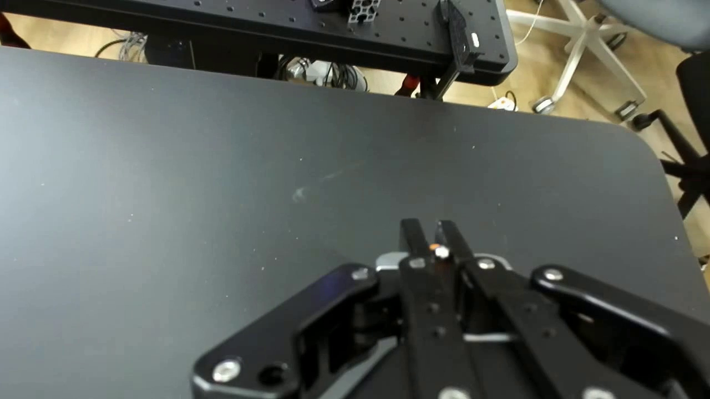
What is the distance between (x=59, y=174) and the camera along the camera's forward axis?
314 millimetres

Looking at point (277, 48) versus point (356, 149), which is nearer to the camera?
point (356, 149)

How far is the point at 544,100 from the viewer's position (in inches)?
60.14

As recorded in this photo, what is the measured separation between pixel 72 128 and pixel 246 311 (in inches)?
8.12

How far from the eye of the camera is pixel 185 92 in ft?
1.212

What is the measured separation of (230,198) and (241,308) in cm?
9.1

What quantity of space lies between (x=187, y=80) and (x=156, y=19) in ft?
0.242

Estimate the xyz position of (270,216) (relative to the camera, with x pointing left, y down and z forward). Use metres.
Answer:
(0.073, 0.012, 0.343)

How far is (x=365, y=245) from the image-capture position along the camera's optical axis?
1.161 feet

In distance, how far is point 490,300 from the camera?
10.8 centimetres

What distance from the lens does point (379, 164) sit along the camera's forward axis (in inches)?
15.39

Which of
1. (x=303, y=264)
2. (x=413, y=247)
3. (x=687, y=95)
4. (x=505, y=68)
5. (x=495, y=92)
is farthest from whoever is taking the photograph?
(x=495, y=92)

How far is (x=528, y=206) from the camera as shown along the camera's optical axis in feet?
1.369

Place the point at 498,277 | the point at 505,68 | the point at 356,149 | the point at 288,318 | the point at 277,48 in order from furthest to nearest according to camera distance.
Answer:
the point at 505,68
the point at 277,48
the point at 356,149
the point at 498,277
the point at 288,318

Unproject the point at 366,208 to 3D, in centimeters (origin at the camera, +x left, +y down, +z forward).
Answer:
(-0.9, 0.6, 36.9)

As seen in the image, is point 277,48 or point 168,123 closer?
point 168,123

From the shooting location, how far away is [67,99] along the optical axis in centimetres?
33.9

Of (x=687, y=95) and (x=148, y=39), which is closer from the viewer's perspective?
(x=148, y=39)

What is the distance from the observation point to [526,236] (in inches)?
15.80

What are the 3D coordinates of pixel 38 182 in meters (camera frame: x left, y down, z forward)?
(0.241, -0.014, 0.308)

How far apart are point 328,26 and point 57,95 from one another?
0.252 metres

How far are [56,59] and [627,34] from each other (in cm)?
218.0

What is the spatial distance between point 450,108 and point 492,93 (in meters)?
1.157
